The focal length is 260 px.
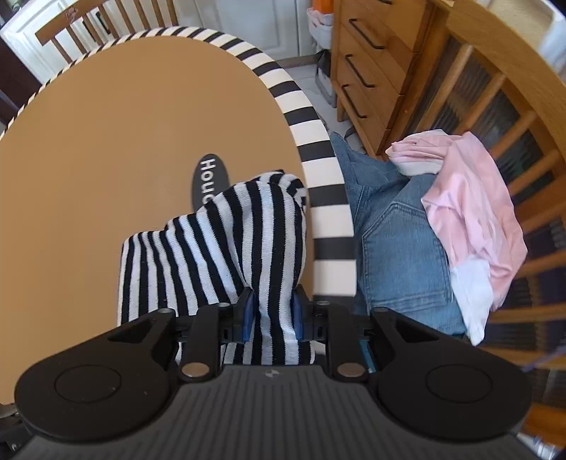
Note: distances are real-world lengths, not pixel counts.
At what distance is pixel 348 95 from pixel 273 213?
0.832 m

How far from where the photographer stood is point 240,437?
3.7cm

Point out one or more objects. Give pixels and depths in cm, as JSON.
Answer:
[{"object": "table", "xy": [105, 124], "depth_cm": 28.8}, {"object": "pink garment", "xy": [470, 209], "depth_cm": 21.1}, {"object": "striped garment", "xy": [219, 241], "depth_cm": 17.1}, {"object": "black label", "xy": [209, 176], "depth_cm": 23.7}]

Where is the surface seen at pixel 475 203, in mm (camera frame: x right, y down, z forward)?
(208, -31, 210)

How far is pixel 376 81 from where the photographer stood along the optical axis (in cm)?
59.4

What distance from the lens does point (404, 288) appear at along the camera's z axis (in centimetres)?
25.4

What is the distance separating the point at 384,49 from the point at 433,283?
1.872ft

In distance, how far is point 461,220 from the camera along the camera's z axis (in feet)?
0.719

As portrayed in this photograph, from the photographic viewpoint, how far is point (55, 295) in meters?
0.220

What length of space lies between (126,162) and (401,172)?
1.062ft

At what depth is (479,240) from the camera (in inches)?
8.40

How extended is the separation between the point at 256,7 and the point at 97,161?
101.7 cm

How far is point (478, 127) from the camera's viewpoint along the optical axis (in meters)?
0.267

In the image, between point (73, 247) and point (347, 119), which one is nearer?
point (73, 247)

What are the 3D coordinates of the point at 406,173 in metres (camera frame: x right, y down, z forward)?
(0.159, -0.072, 0.279)

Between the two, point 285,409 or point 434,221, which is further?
point 434,221

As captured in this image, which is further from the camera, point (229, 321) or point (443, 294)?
point (443, 294)

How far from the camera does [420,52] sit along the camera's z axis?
389mm
